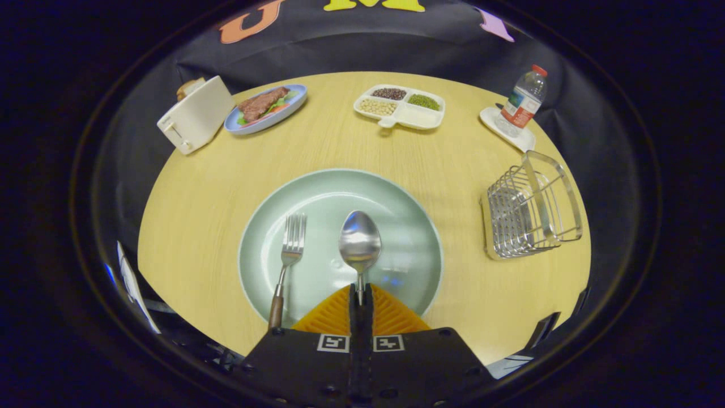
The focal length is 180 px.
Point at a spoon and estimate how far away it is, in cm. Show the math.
Location: (359, 243)
Edges: (339, 250), (374, 262)
Size in pixels = √((374 - 339)² + (262 - 250)²) = 37 px
True size ≈ 3.4 cm
Distance = focal length × true size / size in pixels = 180 × 3.4 / 37 = 16.5 cm
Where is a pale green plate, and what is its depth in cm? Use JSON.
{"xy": [407, 210], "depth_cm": 18.2}
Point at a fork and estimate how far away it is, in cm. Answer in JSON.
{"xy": [288, 258], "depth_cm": 16.6}
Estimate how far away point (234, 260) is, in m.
0.168
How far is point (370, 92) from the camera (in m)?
0.308
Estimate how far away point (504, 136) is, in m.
0.255
